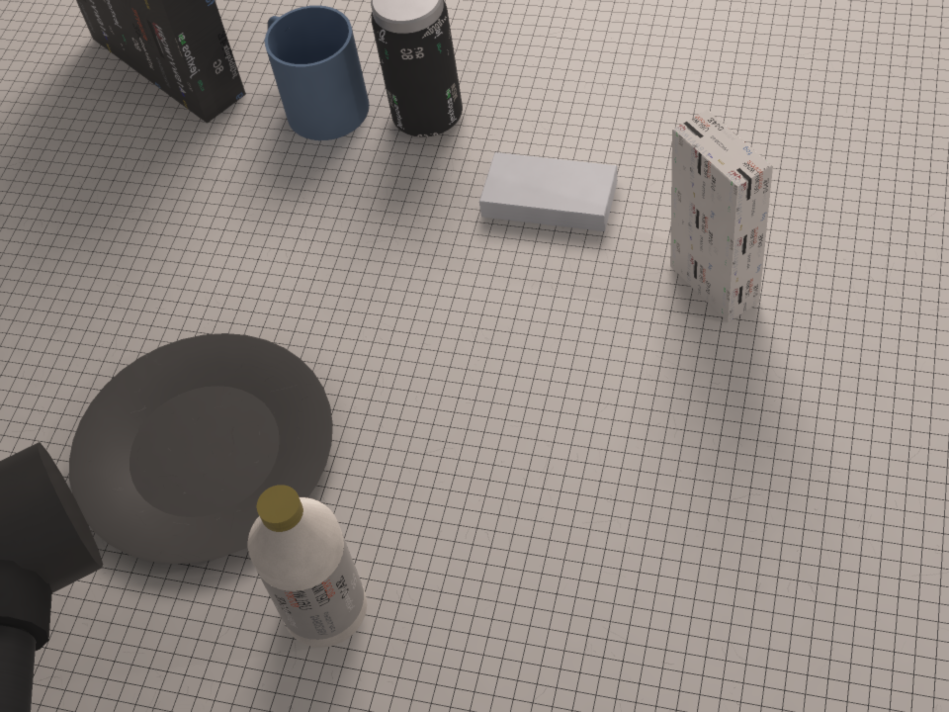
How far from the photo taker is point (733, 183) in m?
1.08

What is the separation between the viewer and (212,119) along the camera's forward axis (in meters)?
1.43

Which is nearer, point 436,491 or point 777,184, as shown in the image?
point 436,491

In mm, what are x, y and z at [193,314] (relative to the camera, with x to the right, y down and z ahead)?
(-258, -38, 1287)

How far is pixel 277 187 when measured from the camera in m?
1.37

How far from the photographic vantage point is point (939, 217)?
4.137ft

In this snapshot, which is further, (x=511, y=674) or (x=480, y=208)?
(x=480, y=208)

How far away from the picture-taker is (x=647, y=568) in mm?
1094

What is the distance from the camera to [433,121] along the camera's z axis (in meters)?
1.36

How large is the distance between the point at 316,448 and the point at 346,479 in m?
0.04

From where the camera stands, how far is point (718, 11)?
4.735ft

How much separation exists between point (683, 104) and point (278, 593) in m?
0.65

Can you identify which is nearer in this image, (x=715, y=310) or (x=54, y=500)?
(x=54, y=500)

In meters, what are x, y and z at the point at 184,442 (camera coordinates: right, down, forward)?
(-0.249, 0.074, 1.203)

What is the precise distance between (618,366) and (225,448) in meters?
0.34

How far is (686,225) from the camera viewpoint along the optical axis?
118.8 centimetres

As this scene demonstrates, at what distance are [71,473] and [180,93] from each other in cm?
44.2
